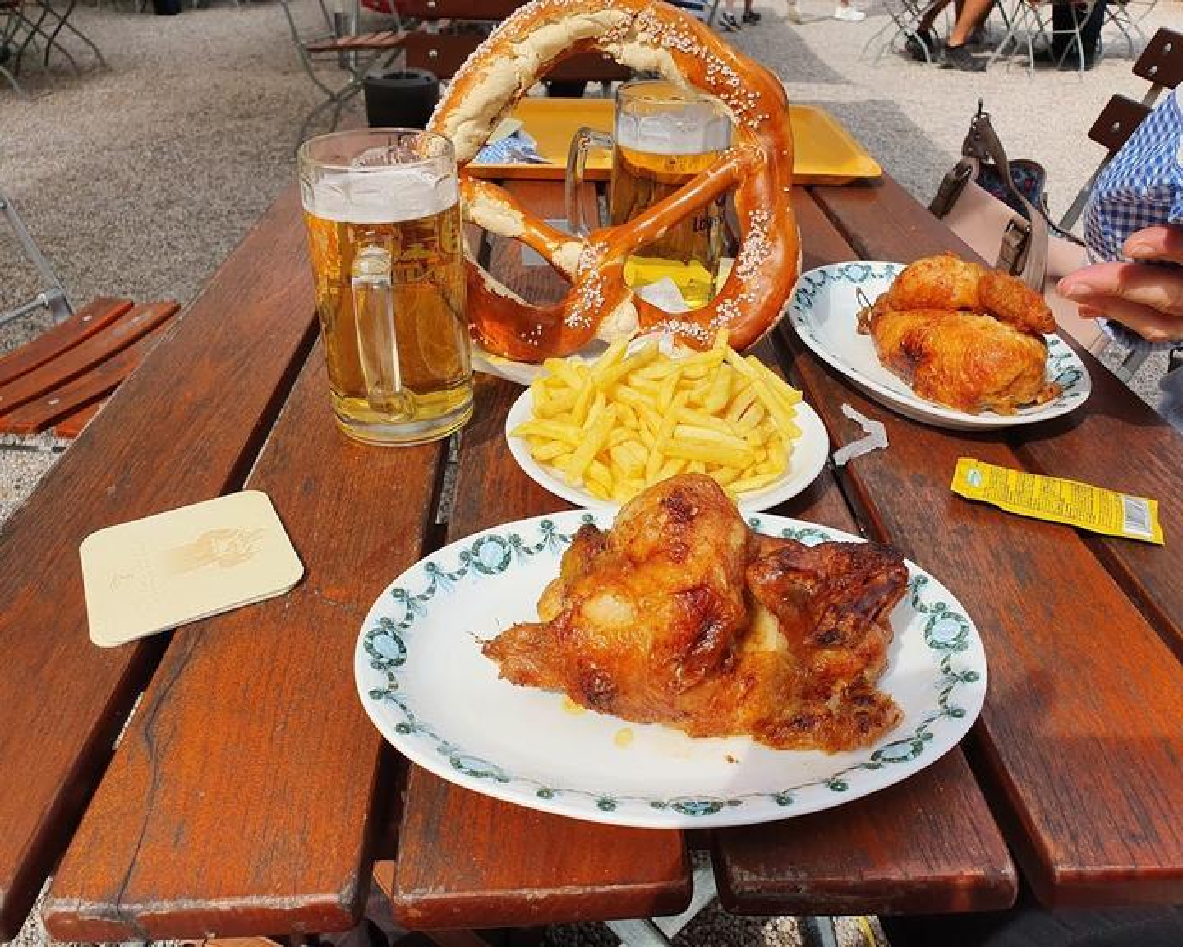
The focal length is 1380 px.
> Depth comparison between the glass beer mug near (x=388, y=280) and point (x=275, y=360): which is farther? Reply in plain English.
I think point (x=275, y=360).
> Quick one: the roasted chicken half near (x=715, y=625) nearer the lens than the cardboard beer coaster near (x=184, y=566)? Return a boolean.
True
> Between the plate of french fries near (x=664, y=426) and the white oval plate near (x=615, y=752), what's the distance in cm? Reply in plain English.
Close to 20.6 cm.
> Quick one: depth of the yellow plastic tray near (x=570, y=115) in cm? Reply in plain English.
138.5 cm from the camera.
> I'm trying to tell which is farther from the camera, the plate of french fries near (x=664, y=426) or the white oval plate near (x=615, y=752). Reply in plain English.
Farther: the plate of french fries
